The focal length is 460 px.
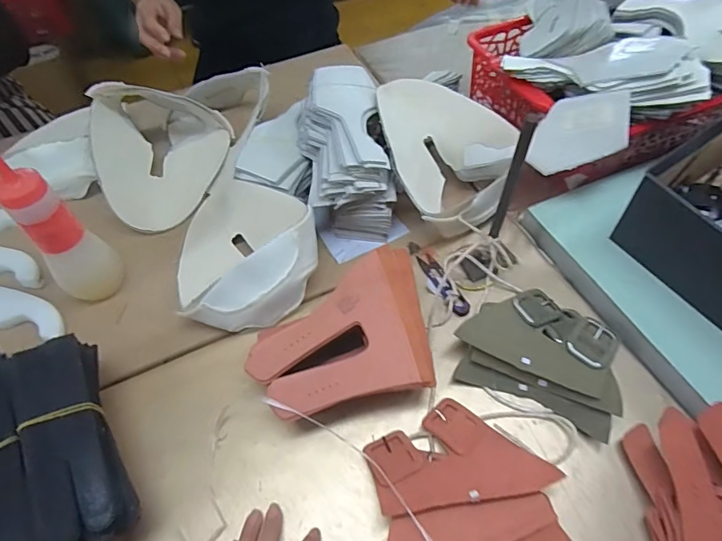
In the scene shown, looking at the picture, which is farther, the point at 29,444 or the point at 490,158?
the point at 490,158

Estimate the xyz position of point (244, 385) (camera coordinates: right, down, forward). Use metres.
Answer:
(-0.126, 0.124, 0.494)

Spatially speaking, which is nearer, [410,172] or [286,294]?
[286,294]

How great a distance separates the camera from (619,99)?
1.715 feet

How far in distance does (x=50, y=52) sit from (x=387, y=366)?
2.090 m

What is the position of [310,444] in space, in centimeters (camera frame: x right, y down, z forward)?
(-5.0, 17.5, 45.8)

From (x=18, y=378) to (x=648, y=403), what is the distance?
1.977 feet

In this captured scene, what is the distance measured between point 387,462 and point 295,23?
946 mm

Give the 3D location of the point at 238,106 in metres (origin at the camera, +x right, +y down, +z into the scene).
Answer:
(-0.212, -0.283, 0.785)

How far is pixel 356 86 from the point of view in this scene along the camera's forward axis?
23.32 inches

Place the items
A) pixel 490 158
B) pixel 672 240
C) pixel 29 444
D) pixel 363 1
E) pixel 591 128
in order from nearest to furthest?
1. pixel 29 444
2. pixel 672 240
3. pixel 591 128
4. pixel 490 158
5. pixel 363 1

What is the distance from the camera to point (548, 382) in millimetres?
472

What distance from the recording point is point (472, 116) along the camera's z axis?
594mm

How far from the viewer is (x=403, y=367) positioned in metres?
0.439

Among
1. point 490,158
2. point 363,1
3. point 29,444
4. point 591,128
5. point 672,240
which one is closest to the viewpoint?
point 29,444

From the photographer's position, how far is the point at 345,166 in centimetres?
52.0

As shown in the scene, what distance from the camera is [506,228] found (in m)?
0.593

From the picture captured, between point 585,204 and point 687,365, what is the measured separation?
0.225 metres

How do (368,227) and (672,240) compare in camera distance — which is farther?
(368,227)

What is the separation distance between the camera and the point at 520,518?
1.268 ft

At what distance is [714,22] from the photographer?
0.562 metres

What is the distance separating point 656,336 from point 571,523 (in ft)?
0.712

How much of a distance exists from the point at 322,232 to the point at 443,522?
372 mm
